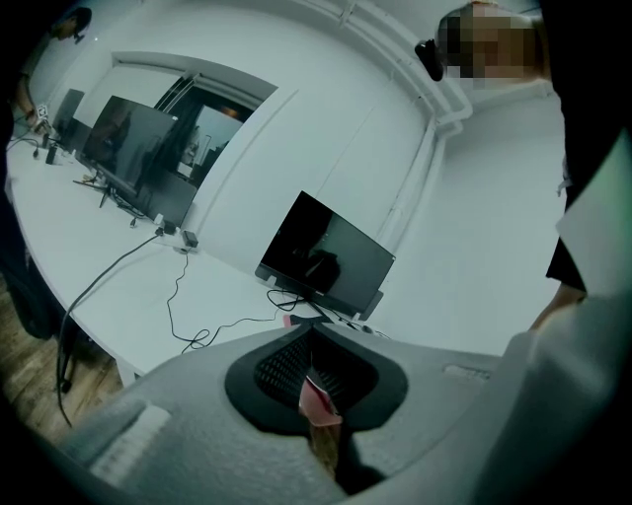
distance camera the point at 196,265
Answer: Roughly 0.49 metres from the viewpoint.
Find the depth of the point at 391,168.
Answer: Somewhere near 0.96 metres.
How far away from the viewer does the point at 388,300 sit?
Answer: It's roughly 1.14 metres from the lens.
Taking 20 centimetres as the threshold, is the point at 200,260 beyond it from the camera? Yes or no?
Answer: Yes
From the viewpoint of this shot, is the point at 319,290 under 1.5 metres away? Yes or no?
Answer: Yes
